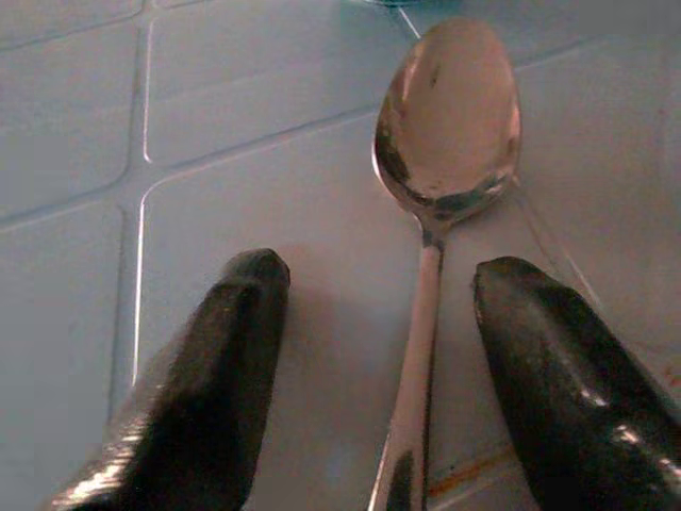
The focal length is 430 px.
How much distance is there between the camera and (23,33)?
182mm

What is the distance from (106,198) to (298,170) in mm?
56

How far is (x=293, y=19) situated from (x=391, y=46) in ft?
0.15

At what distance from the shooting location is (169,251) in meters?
0.11

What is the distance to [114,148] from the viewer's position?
0.14m

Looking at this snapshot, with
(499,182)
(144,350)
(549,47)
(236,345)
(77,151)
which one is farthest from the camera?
(549,47)

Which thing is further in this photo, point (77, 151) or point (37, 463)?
point (77, 151)

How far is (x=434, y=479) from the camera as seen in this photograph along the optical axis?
0.08m

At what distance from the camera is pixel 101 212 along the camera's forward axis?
120 millimetres

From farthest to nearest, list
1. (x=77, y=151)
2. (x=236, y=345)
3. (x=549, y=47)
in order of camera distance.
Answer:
(x=549, y=47), (x=77, y=151), (x=236, y=345)

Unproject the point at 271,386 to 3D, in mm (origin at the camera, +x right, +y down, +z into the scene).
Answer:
(-14, 28, 89)

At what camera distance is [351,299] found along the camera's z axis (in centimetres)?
10.1

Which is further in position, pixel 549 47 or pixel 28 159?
pixel 549 47

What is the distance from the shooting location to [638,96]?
5.53 inches

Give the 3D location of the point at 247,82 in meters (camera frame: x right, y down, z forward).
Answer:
(-0.033, -0.060, 0.153)

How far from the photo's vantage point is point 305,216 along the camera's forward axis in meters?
0.12

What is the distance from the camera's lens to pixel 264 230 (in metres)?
0.11

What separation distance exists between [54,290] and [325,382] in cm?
7.1

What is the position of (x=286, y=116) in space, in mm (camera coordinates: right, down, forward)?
(-17, -44, 141)

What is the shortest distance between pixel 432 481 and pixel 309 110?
11.3 centimetres

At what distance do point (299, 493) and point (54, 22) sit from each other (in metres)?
0.21

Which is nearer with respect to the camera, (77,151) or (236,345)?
(236,345)

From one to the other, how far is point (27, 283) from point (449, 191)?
11.1 cm
